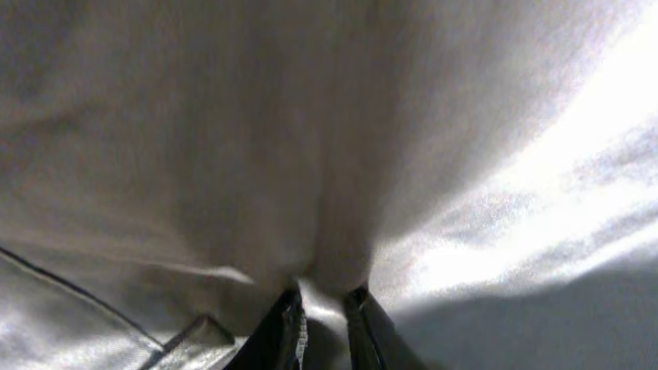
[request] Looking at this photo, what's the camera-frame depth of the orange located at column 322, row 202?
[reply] No orange in view, so I can't say.
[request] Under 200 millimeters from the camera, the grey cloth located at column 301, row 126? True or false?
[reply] True.
